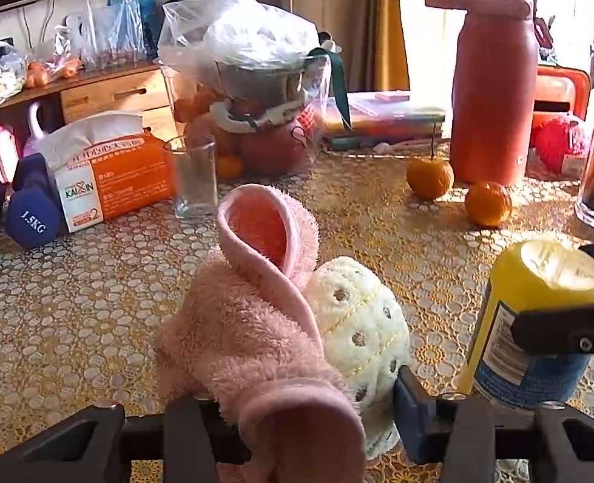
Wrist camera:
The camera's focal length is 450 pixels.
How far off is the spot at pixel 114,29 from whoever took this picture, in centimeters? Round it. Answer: About 147 centimeters
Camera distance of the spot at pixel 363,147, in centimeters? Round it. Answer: About 63 centimeters
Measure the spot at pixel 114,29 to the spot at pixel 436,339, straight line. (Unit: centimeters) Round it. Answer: About 165 centimeters
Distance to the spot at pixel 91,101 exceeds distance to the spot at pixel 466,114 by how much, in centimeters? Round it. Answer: About 94 centimeters
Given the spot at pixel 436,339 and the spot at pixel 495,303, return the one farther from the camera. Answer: The spot at pixel 436,339
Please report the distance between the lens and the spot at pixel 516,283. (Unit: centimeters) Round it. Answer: About 17 centimeters
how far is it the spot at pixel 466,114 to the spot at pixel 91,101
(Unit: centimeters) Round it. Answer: About 137 centimeters
